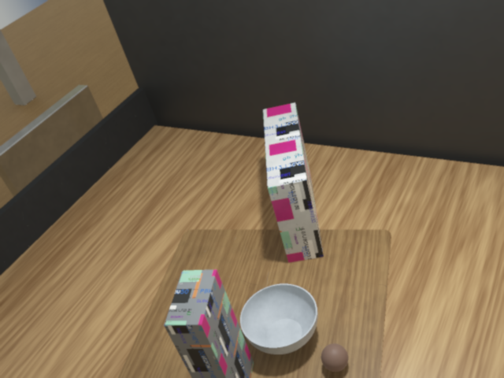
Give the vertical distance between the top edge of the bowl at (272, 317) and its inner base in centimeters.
4.9
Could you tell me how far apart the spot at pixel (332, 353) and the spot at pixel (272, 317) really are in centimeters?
14.1
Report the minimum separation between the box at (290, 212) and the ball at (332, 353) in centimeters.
20.4
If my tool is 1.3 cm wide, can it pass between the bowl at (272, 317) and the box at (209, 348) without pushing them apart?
No.
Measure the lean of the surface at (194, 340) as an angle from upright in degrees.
0
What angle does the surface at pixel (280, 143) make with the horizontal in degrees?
0
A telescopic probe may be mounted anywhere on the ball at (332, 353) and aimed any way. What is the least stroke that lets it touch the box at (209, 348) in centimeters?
10.9
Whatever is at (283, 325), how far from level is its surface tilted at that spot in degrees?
0
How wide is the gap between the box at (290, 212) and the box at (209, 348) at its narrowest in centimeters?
20.9
